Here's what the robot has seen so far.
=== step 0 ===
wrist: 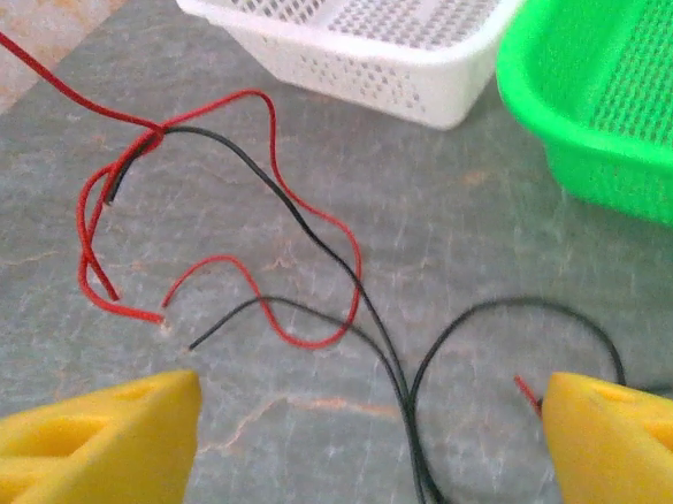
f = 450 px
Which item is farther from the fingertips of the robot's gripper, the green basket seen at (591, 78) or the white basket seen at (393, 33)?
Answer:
the white basket
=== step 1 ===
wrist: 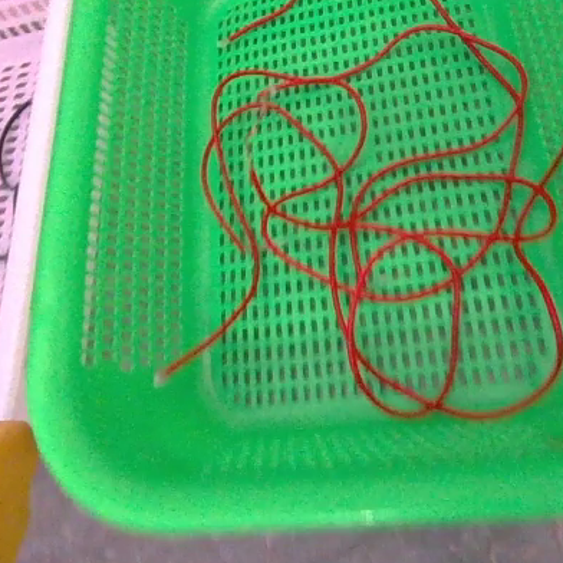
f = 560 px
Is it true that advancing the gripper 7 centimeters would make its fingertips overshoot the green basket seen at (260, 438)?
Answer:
no
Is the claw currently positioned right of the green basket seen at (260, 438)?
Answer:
yes
